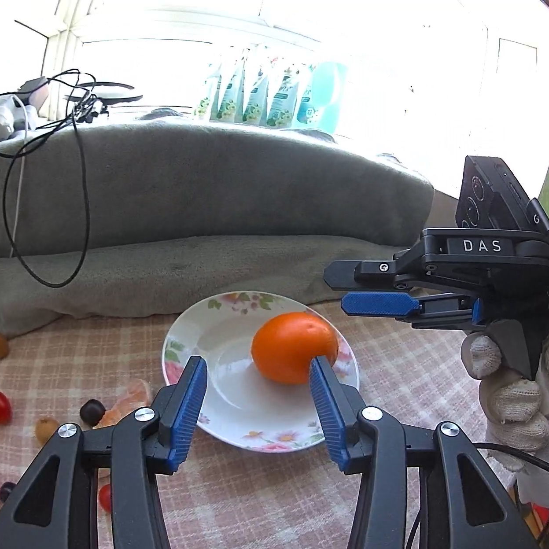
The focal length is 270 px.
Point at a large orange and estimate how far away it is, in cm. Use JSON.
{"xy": [284, 346], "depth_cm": 22.2}
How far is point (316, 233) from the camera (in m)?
0.361
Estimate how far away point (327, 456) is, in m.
0.196
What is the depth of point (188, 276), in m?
0.273
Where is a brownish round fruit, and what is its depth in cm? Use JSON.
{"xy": [47, 426], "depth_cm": 14.3}
